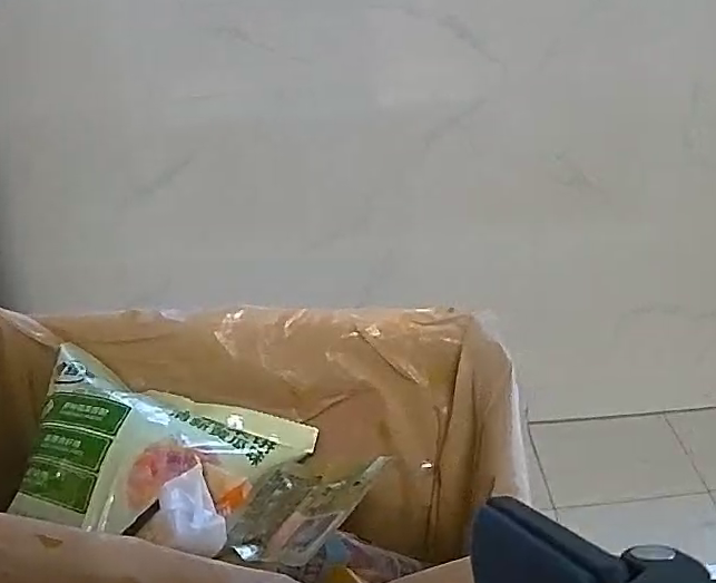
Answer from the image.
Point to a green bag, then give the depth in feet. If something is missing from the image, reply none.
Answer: 99,456, 1.3 ft
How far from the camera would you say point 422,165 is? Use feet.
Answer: 4.7 ft.
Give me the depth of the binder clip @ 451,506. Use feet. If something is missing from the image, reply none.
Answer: none
